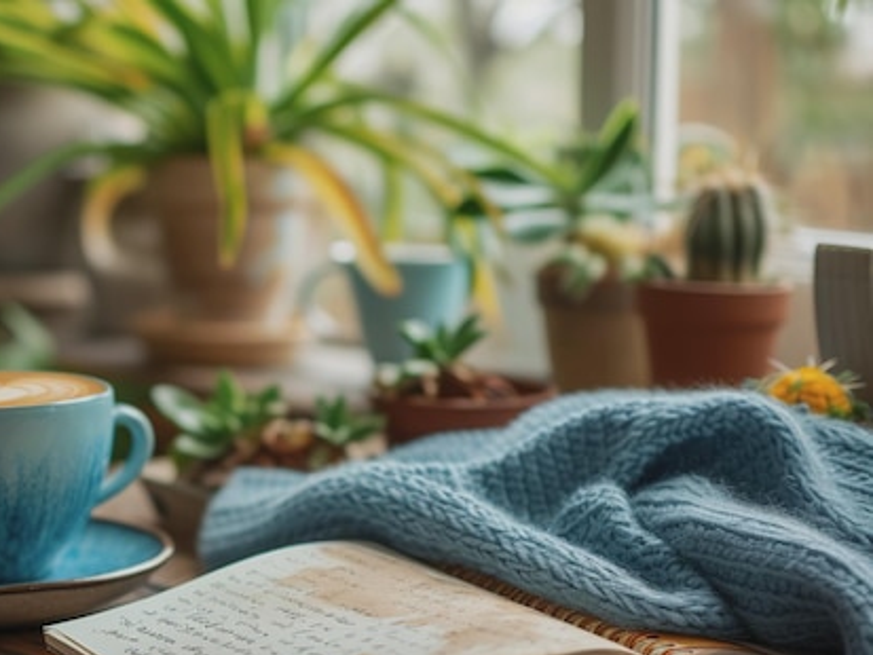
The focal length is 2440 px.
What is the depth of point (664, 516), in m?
1.003
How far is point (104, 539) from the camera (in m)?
1.163
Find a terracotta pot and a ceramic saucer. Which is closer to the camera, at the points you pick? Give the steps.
Terracotta pot: at (457, 410), depth ≈ 123.1 cm
Ceramic saucer: at (11, 603), depth ≈ 105.0 cm
Compare the depths: 105.0 < 123.1
Answer: ceramic saucer
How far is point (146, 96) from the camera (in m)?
1.642
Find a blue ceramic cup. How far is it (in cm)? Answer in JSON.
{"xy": [7, 463], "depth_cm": 105.5}
